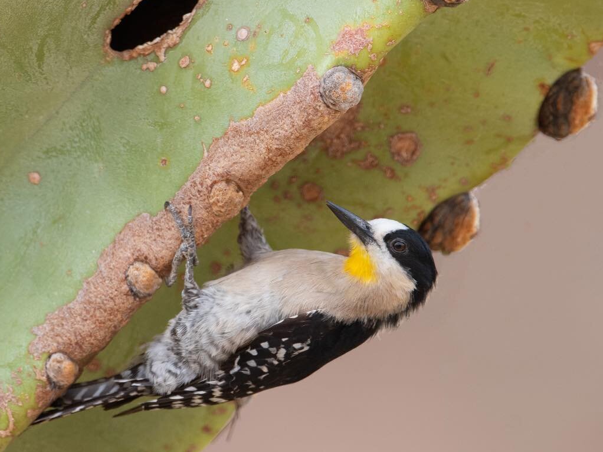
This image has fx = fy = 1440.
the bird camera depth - 50.8 cm
